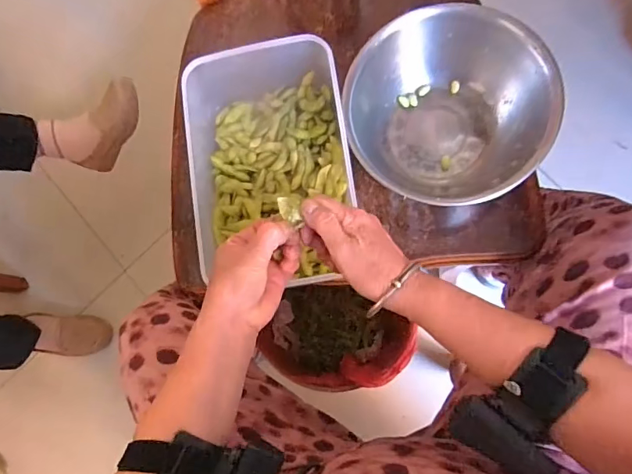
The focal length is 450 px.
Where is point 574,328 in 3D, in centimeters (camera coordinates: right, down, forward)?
(23.6, 8.6, 42.2)

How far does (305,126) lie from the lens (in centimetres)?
55.8

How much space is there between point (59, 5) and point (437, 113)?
49.54 inches

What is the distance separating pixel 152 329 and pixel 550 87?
47.9 centimetres

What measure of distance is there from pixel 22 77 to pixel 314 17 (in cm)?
110.9

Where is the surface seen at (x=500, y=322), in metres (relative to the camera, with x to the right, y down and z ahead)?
(0.128, 0.061, 0.318)

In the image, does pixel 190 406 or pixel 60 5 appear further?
pixel 60 5

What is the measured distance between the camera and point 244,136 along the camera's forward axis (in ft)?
1.87

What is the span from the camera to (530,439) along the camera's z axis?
30.2 cm

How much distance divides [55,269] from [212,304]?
991 mm

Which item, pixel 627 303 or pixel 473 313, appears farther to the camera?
pixel 627 303

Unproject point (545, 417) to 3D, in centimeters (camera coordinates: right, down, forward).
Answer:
(14.9, 11.9, 29.3)

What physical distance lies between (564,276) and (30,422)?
3.807ft

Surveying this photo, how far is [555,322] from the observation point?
1.417 feet

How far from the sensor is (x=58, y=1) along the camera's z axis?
129.7cm

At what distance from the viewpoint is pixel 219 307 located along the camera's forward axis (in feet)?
1.12

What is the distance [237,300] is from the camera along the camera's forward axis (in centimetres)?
34.9

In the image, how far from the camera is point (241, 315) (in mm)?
350

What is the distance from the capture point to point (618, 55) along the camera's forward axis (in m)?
1.04

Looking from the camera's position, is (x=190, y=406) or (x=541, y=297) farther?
(x=541, y=297)

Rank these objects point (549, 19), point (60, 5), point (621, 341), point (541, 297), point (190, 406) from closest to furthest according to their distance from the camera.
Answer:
1. point (190, 406)
2. point (621, 341)
3. point (541, 297)
4. point (549, 19)
5. point (60, 5)

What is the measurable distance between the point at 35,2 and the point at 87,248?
70.3 centimetres

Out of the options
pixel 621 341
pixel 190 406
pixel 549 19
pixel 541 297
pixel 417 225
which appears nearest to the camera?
pixel 190 406
